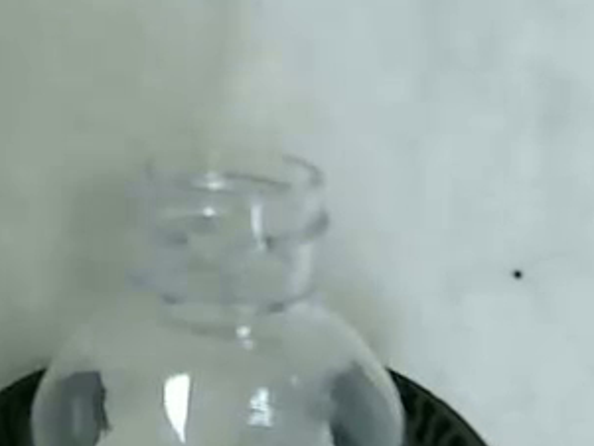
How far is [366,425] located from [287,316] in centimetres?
1.8

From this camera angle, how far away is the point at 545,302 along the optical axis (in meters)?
0.123

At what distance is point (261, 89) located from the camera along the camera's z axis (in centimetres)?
11.3

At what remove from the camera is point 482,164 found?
0.385 feet

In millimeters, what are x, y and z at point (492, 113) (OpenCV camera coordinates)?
(24, -13, 114)

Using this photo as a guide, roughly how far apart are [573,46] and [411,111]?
20mm

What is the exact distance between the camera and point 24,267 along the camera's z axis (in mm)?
120

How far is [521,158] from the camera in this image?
0.383 ft

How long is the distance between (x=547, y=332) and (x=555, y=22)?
0.042m

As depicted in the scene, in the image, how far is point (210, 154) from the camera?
11.4 centimetres

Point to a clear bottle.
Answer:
[229,241]

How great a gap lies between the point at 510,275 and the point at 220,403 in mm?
43

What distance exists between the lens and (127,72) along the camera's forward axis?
11.2 cm

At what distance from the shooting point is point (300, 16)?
11.1 centimetres

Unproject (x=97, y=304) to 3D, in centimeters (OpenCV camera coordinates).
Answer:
(-2.7, 1.1, 12.1)
